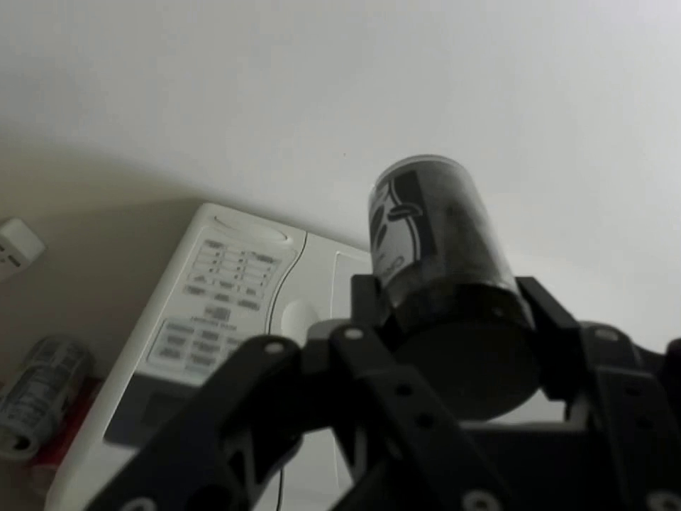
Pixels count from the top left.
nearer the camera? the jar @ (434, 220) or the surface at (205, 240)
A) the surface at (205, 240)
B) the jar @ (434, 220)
B
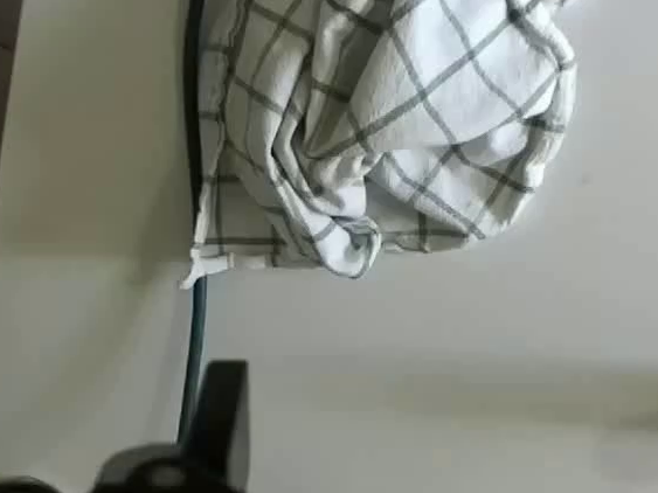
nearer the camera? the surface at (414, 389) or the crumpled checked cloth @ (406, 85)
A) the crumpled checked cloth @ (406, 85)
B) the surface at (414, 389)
A
